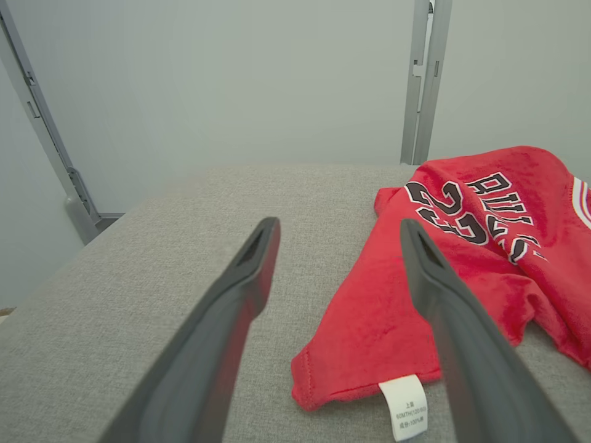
Input: Ranking the spot at x=421, y=282 and the little white label at x=407, y=402 by distance from the camera, which comes out farther?
[A] the spot at x=421, y=282
[B] the little white label at x=407, y=402
Output: [B]
Input: distance from camera to the spot at x=364, y=347?
[A] 11.6 centimeters
[B] 31.9 centimeters
[C] 19.2 centimeters
[D] 52.8 centimeters
Output: [C]
Input: Find the depth of the spot at x=590, y=122.
[A] 14.4 centimeters
[B] 39.5 centimeters
[C] 65.3 centimeters
[D] 23.8 centimeters
Output: [C]
Input: At what distance from the camera does the spot at x=356, y=413 appear?
[A] 34.2 centimeters
[B] 18.8 centimeters
[C] 10.4 centimeters
Output: [B]
Input: Tell me how far into the scene the spot at x=79, y=360 sits, measured from the camera.
[A] 24.4 centimeters
[B] 17.3 centimeters
[C] 48.5 centimeters
[D] 34.4 centimeters
Output: [A]
Input: Estimate depth: the spot at x=60, y=29.
[A] 77.5 centimeters
[B] 44.3 centimeters
Output: [A]
